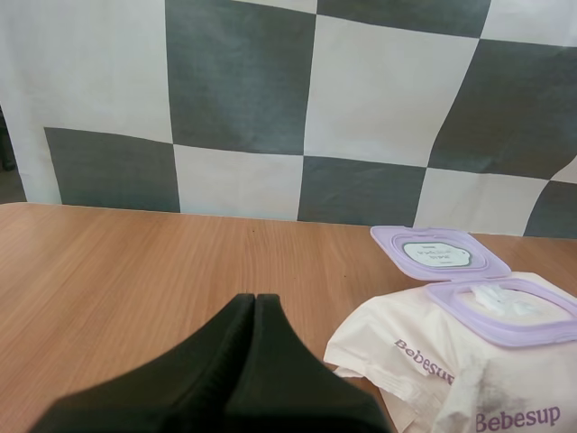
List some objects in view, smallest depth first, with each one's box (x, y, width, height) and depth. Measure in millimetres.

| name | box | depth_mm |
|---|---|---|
| white wet wipes pack | [325, 281, 252, 152] | 196 |
| checkered cloth | [0, 0, 577, 237] | 381 |

